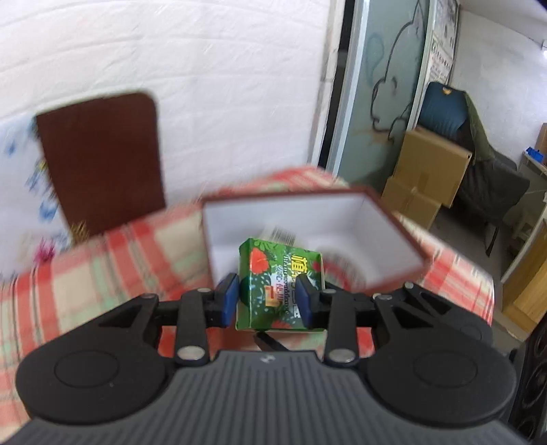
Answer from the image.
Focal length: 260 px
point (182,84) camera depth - 37.9 centimetres
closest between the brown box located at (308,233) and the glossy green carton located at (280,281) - the glossy green carton
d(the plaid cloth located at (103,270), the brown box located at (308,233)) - 32.2 centimetres
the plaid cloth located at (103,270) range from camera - 31.2 centimetres
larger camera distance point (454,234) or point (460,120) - point (454,234)
